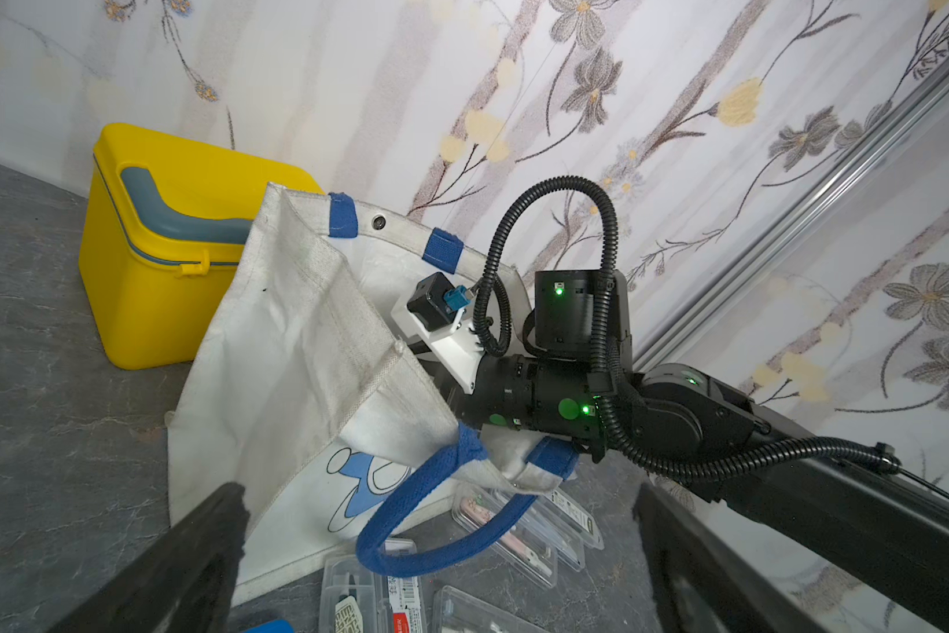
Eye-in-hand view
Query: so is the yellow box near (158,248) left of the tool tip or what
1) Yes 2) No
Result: 1
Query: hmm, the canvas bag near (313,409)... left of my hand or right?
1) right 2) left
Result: 2
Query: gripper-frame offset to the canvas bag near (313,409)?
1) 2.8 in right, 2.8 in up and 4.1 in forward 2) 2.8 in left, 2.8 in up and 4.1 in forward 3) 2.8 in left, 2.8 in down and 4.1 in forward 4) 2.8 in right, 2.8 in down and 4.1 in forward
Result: 3
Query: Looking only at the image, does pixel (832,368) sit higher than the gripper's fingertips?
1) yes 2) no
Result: 1
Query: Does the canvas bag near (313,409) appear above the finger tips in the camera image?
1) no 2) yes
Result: 2
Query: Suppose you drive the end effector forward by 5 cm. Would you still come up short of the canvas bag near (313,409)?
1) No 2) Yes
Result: 2
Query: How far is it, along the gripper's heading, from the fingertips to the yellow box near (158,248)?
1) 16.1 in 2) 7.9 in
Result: 2
